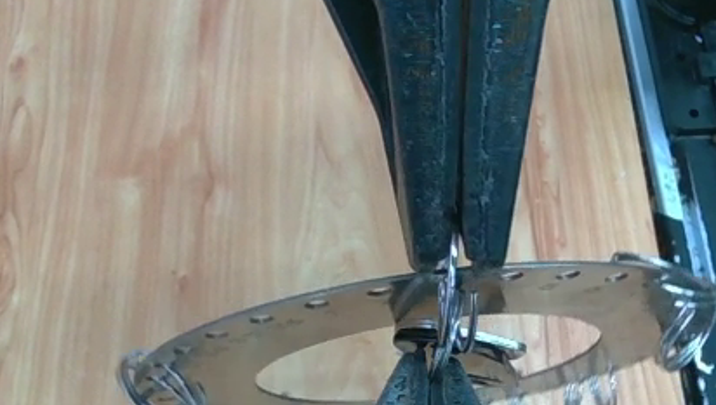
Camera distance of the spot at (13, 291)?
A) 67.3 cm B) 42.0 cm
B
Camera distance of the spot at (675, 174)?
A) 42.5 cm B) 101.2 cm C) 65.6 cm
A
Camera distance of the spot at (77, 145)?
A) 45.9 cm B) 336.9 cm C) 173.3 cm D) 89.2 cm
A
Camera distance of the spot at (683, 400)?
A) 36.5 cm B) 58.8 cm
A
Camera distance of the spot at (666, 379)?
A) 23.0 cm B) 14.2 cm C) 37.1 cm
C
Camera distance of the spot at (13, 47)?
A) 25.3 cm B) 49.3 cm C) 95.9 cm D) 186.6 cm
B
